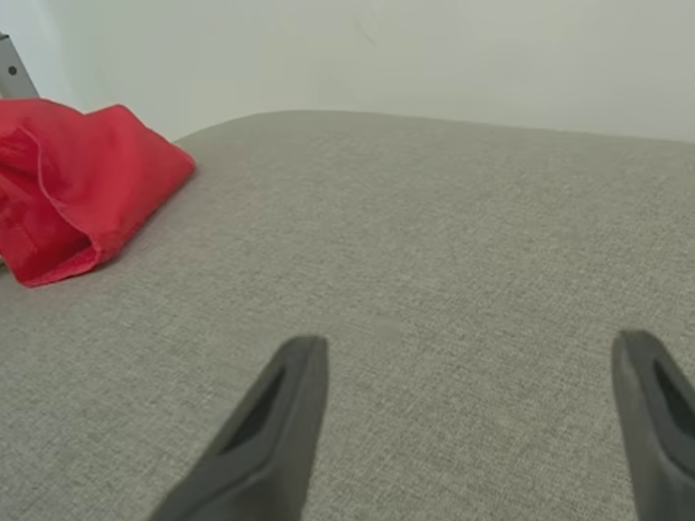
The depth at the point at 9,107 is 18.1 inches.
The depth at the point at 229,466 is 3.4 inches.
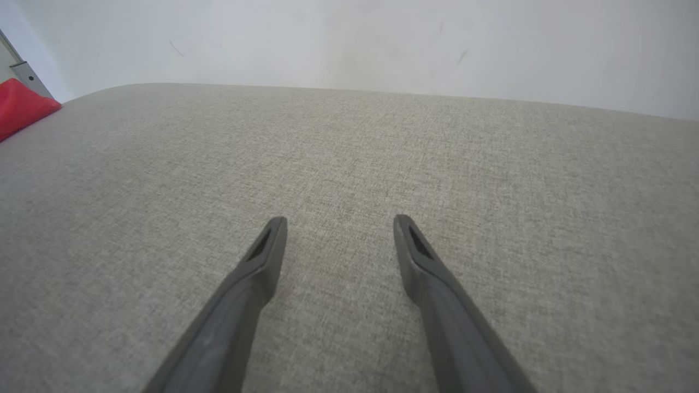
The depth at the point at 562,17 is 11.7 inches.
The depth at the point at 165,225 is 5.9 inches.
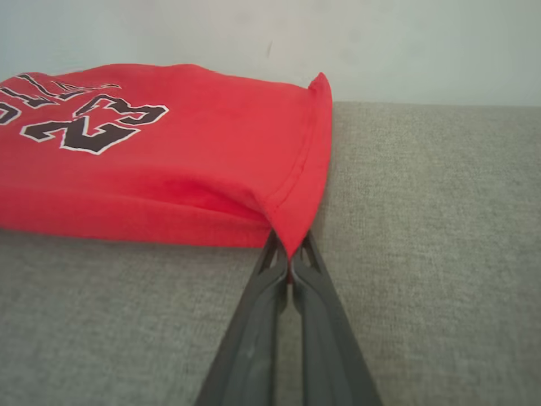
The depth at the point at 114,37 is 16.3 inches.
The depth at the point at 499,67 is 12.0 inches.
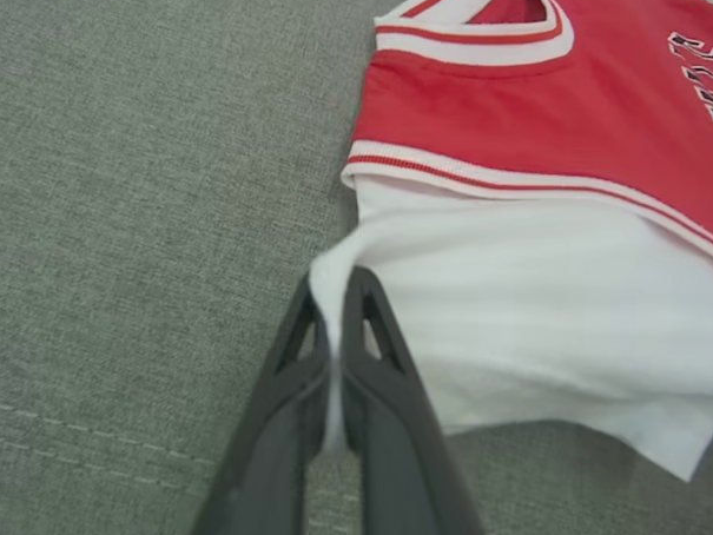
The depth at the point at 93,470 is 5.3 inches.
The depth at the point at 509,278 is 6.3 inches.
